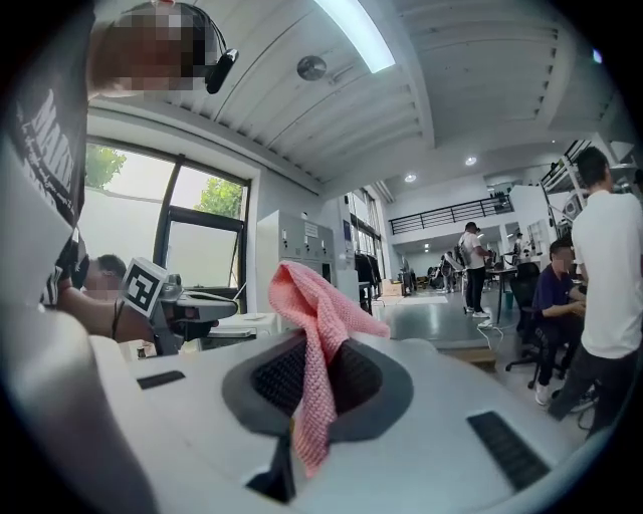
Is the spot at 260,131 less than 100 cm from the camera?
no

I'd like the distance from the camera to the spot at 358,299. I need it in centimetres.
219.8 cm

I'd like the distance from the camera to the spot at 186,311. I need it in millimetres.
182 mm

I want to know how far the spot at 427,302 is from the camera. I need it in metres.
3.362 m

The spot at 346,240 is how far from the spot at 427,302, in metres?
2.708 m

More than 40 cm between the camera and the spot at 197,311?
no

